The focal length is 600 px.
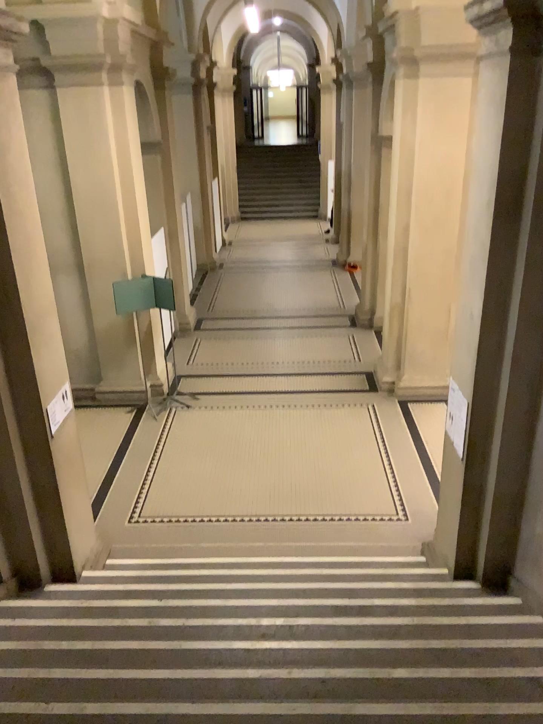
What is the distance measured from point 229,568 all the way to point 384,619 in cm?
153

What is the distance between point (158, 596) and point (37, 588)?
0.94 meters

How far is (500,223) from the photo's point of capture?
11.6 ft

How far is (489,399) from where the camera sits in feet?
12.8

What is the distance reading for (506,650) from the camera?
3.19 meters

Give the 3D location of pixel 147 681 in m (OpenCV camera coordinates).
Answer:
(-0.60, 1.60, 2.93)

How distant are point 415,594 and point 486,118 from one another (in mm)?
3116

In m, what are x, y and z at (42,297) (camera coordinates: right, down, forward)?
(-1.54, -0.39, 4.07)

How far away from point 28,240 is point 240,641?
277 centimetres

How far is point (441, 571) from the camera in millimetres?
4613

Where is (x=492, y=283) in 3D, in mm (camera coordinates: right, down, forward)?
(1357, -436, 3680)

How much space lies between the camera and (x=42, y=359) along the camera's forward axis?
4184 mm

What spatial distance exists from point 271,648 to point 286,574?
135 cm

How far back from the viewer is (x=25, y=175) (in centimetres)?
380

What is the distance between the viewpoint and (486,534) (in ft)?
13.5

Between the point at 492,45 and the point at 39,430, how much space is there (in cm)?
372

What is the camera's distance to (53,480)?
4.34 m

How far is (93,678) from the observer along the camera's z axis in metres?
2.94
